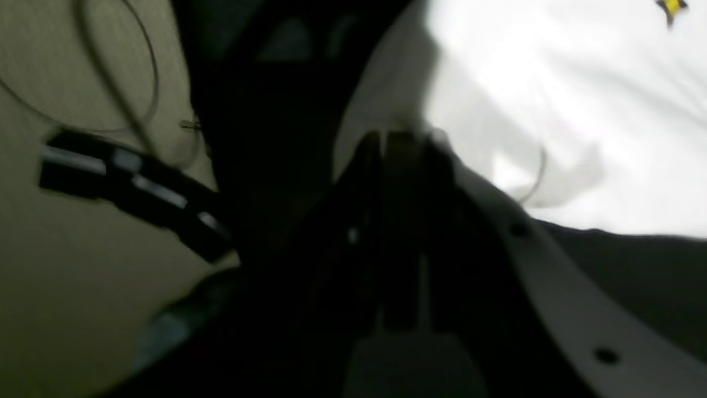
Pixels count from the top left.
Question: how far between the surface at (x=547, y=255) and the surface at (x=317, y=185)
Answer in a sentence.
Answer: Measured in 3D, the distance from the surface at (x=547, y=255) to the surface at (x=317, y=185) is 13.6cm.

Question: I need the actual distance from the surface at (x=685, y=293) to the surface at (x=500, y=232), not the on-screen one. Answer in a sentence.
Answer: A straight line from the surface at (x=685, y=293) to the surface at (x=500, y=232) would be 26.9cm long.

Question: Does the surface at (x=460, y=181) lie farther from the camera than the surface at (x=685, y=293)?
Answer: no

Question: How much distance separates the camera from the surface at (x=507, y=247)? Answer in a sentence.
Answer: The range from the camera to the surface at (x=507, y=247) is 7.3cm.

Question: For the surface at (x=547, y=255) and the surface at (x=290, y=24), which is farther from the camera? Answer in a sentence.
Answer: Of the surface at (x=547, y=255) and the surface at (x=290, y=24), the more remote from the camera is the surface at (x=290, y=24).

Question: The surface at (x=317, y=185) and the surface at (x=500, y=232): which is further from the camera? Answer in a sentence.
Answer: Of the surface at (x=317, y=185) and the surface at (x=500, y=232), the more remote from the camera is the surface at (x=317, y=185).

